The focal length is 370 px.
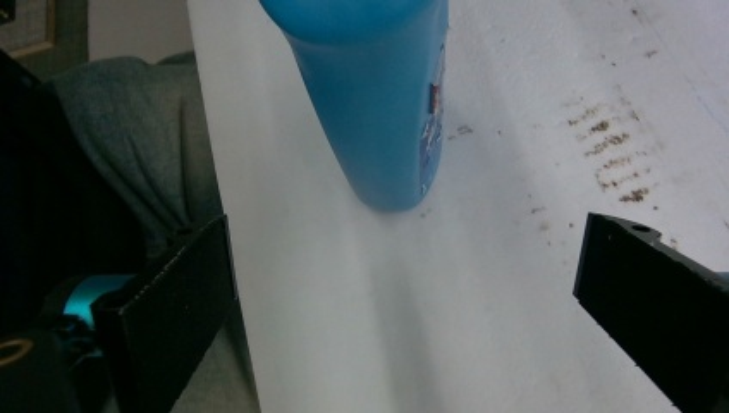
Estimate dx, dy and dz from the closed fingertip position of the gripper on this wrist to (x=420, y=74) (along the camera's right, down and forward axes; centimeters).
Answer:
(0.8, -4.7, -0.4)

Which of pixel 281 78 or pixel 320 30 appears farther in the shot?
pixel 281 78

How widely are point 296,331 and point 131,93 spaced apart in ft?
0.88

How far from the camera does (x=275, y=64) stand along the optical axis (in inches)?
10.43

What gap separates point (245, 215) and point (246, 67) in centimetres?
11.0

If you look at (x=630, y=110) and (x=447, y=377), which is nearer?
(x=447, y=377)

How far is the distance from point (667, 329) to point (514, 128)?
0.18 meters

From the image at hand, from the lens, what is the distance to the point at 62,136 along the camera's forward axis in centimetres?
30.7

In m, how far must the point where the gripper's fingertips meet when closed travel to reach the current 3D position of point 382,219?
0.11

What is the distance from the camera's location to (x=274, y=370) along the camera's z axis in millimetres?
212

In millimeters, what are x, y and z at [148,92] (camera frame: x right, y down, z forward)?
(-192, -103, 333)

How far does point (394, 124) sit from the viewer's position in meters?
0.13

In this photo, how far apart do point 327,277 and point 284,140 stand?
9.6 centimetres

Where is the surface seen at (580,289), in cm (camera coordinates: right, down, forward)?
(5.7, 2.2, 9.8)

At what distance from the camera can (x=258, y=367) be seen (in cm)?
21.3

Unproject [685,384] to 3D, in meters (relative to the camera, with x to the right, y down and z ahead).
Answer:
(0.059, 0.033, 0.068)

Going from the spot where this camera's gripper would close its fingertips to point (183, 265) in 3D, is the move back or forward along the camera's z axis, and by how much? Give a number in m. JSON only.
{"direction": "back", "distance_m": 0.036}

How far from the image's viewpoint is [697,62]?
0.23 m

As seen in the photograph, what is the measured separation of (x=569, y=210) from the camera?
21.3 cm

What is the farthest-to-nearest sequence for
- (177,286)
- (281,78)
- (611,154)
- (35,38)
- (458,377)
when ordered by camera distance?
1. (35,38)
2. (281,78)
3. (611,154)
4. (458,377)
5. (177,286)

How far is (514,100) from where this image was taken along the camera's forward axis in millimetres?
235

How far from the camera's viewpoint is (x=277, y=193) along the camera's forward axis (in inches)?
9.42

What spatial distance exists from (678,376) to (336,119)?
0.11m

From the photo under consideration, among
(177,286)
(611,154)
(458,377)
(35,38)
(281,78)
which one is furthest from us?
(35,38)

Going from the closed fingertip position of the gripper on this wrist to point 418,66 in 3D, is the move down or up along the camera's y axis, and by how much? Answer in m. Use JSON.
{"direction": "up", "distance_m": 0.048}

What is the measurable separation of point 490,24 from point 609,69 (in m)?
0.08

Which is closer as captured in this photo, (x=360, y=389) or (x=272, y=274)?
(x=360, y=389)
